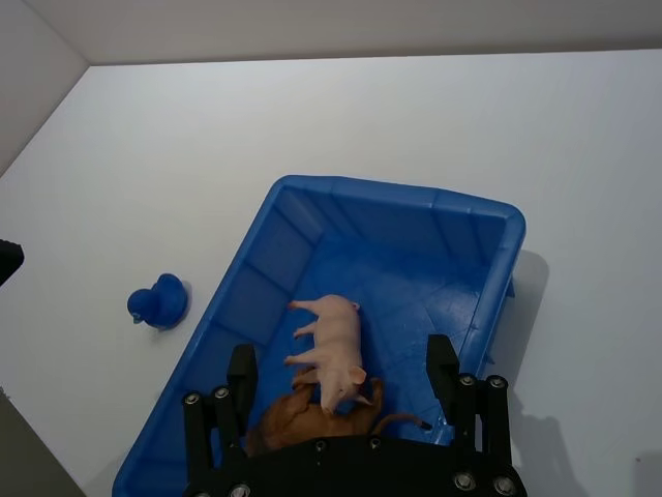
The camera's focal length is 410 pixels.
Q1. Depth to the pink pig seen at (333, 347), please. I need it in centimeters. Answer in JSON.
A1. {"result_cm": 25.2}

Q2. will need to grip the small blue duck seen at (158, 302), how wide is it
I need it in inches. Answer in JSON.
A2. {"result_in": 2.0}

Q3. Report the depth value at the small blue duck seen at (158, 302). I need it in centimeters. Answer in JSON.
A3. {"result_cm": 36.9}

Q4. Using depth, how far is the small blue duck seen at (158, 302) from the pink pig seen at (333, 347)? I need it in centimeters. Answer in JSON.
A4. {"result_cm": 19.7}

